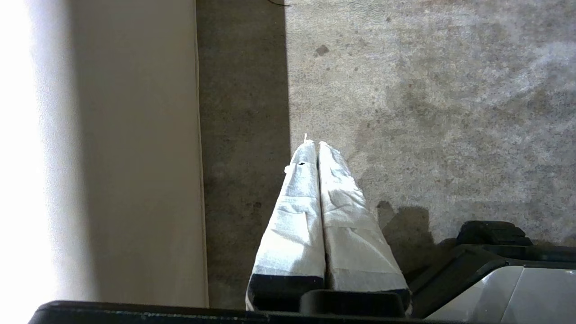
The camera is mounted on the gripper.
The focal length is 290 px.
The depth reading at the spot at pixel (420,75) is 56cm.
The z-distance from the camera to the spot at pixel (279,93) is 57cm.
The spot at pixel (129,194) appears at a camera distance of 22cm.
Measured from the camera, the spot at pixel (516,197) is 56cm away.
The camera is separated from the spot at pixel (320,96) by 57cm.
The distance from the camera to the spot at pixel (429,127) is 56cm.
